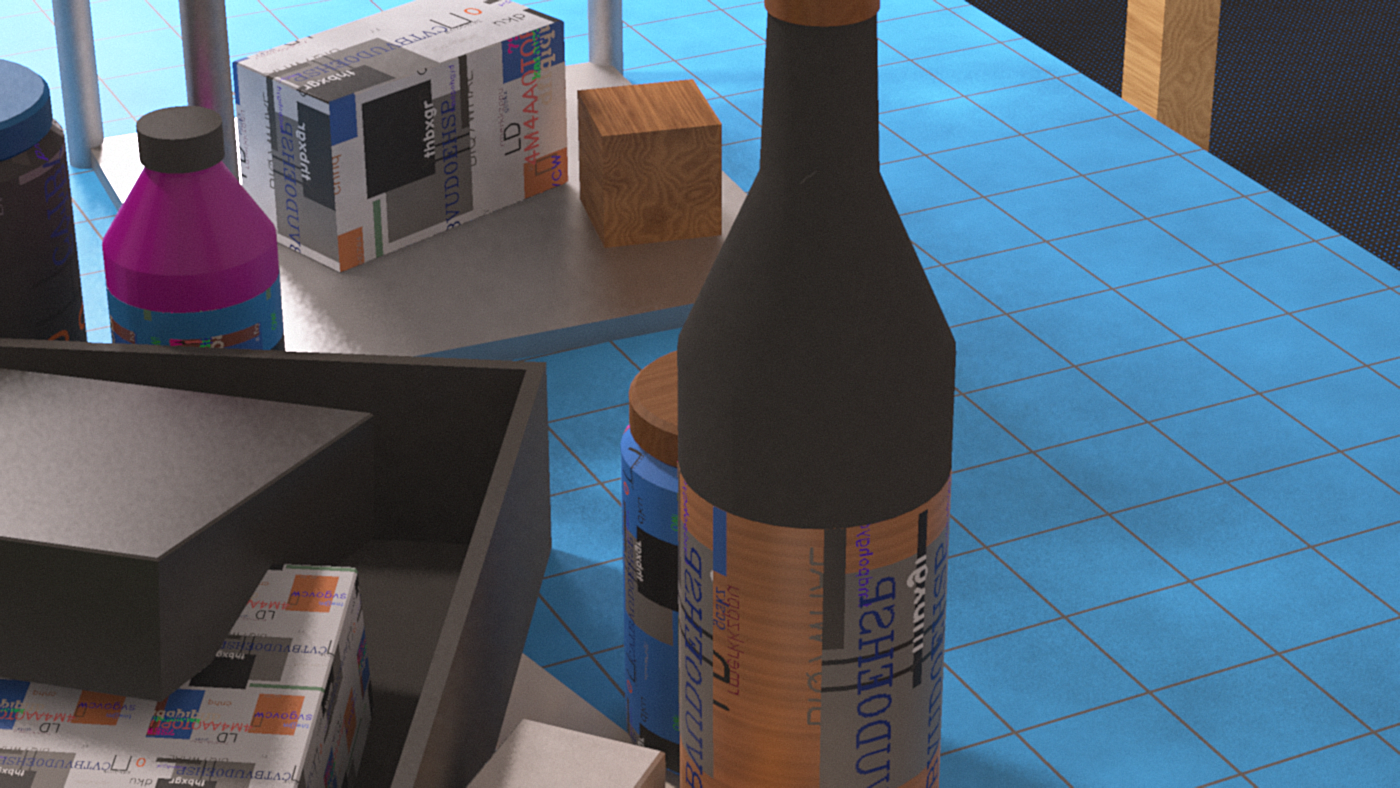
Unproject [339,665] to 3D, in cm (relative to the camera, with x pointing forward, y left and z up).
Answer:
(89.6, 10.6, -8.0)

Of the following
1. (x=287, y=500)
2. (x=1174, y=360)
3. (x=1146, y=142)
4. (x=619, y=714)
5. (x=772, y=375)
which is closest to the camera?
(x=772, y=375)

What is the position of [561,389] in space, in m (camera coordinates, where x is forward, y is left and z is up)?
(1.200, 0.055, 0.002)

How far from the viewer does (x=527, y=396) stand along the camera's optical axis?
3.396 feet

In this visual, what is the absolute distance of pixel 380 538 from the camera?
1091 millimetres

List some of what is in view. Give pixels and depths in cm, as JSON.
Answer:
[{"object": "box", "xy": [402, 125], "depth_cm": 126.7}]

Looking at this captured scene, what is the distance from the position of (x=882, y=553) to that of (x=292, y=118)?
0.514 m

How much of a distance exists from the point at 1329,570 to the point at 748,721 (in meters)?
0.315

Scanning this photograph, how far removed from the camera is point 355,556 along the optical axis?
1081 mm

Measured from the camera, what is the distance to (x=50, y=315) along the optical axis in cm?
111.4

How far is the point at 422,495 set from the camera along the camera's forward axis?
1081 millimetres

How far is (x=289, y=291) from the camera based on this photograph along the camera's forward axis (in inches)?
49.42

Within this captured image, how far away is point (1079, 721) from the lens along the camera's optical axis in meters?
0.995

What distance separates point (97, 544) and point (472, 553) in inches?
5.26

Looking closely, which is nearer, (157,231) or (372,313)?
(157,231)

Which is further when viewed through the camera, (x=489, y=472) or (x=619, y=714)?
(x=489, y=472)

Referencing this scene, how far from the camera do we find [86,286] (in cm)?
128.3

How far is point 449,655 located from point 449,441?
0.613ft
